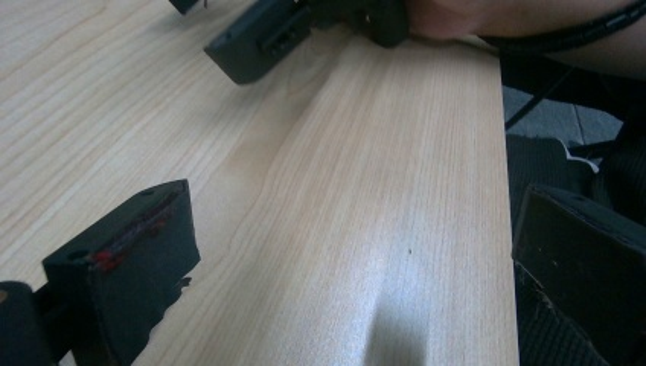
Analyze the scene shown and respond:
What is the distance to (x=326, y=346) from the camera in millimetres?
111

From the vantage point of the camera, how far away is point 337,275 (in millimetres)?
127

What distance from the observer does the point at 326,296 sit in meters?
0.12

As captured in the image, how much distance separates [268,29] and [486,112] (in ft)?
0.49

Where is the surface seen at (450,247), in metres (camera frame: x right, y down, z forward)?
(0.055, 0.028, 0.144)

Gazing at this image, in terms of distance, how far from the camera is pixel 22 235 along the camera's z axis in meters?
0.12

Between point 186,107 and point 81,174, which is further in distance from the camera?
point 186,107

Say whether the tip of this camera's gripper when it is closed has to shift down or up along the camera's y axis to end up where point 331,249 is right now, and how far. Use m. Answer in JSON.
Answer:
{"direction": "down", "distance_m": 0.019}

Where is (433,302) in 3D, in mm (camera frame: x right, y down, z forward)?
(43, 46, 127)

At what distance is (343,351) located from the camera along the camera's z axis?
11.1 cm

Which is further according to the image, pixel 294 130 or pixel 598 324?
pixel 294 130

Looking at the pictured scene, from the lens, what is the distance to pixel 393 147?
0.579 feet

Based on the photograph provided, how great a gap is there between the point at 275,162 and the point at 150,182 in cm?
5.3

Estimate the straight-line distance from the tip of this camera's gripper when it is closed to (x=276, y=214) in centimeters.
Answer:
3.9

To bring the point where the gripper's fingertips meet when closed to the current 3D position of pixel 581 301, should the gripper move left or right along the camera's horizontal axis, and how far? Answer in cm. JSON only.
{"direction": "right", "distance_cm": 4.7}

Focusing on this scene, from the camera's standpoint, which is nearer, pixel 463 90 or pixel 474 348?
pixel 474 348

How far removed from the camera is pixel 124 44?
0.19 meters

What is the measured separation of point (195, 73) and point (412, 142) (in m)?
0.12

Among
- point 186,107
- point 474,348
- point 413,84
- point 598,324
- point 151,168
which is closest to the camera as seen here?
point 598,324

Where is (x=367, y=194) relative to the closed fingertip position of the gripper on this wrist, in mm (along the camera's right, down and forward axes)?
(11, -2, 40)

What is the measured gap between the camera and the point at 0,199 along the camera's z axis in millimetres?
121

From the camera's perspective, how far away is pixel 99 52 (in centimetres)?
17.9

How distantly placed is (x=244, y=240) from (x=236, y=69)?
69mm

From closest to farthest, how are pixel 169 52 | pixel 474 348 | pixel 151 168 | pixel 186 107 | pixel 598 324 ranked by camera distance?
pixel 598 324 < pixel 474 348 < pixel 151 168 < pixel 186 107 < pixel 169 52

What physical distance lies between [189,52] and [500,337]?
0.688 ft

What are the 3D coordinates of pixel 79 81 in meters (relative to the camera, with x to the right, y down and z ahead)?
(-0.121, -0.051, 0.163)

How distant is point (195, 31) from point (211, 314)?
0.17m
